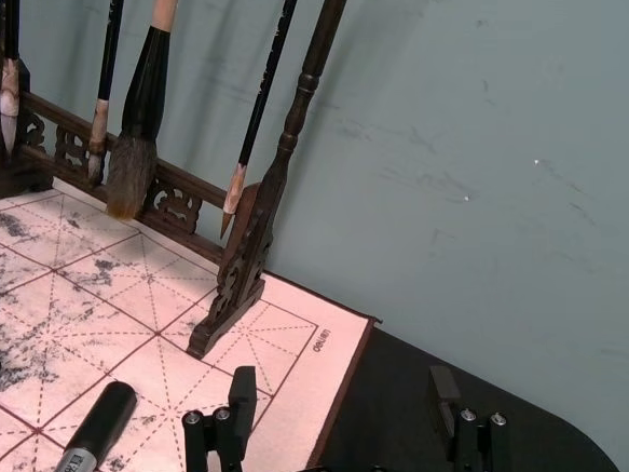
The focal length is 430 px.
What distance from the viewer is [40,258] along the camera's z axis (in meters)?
0.342

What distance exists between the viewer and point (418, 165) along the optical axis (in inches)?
14.89

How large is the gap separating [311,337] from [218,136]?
0.705ft

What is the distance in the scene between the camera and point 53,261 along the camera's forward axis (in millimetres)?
344

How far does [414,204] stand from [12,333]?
0.323 meters

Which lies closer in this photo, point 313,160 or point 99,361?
point 99,361

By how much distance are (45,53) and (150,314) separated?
0.321 meters

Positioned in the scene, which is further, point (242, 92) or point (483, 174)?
point (242, 92)

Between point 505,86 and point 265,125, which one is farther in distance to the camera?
point 265,125

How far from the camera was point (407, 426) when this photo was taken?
0.312 meters

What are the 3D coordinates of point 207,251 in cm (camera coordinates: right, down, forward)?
(-8.4, 1.2, 33.5)

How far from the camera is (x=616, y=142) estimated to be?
32.7 centimetres

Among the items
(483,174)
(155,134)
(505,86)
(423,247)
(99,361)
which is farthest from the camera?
(423,247)

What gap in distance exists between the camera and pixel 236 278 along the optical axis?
0.314 metres

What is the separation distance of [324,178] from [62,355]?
25.5 centimetres

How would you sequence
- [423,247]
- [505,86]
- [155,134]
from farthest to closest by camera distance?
[423,247] → [505,86] → [155,134]

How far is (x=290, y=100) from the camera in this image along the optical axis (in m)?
0.393

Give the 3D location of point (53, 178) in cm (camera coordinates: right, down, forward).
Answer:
(-26.8, -5.9, 43.9)

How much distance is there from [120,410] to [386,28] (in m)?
0.337

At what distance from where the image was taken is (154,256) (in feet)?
1.305

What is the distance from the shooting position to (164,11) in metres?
0.268

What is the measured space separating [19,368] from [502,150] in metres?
0.381

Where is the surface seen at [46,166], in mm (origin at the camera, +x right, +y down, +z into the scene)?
(-227, -59, 364)
